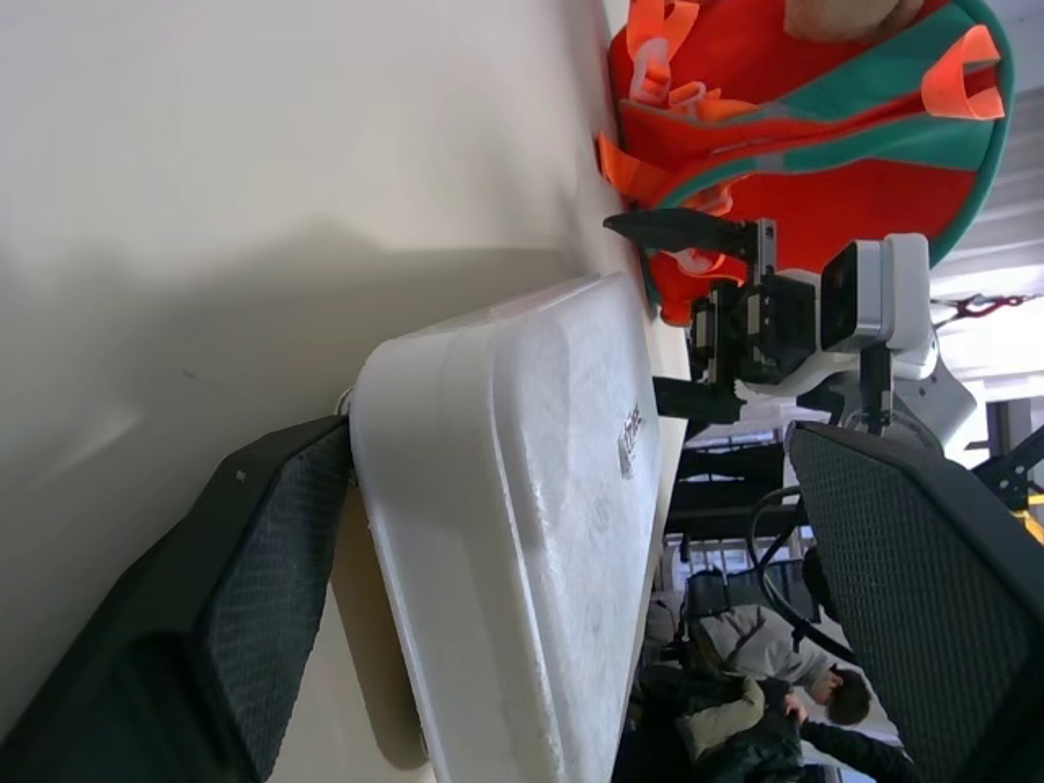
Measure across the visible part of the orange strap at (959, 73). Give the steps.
Physical size: about 3.7 cm
Opposite edges: (957, 41), (964, 118)
Apparent size = sqrt((964 - 957)^2 + (118 - 41)^2) = 77 px
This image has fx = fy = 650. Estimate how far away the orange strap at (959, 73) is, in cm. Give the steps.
Distance from the camera = focal length * physical size / apparent size = 650 * 3.7 / 77 = 31.2 cm
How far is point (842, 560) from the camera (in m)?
0.09
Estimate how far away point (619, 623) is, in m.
0.13
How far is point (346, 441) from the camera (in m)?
0.09
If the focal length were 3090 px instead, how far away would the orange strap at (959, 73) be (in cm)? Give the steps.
Distance from the camera = focal length * physical size / apparent size = 3090 * 3.7 / 77 = 148.5 cm
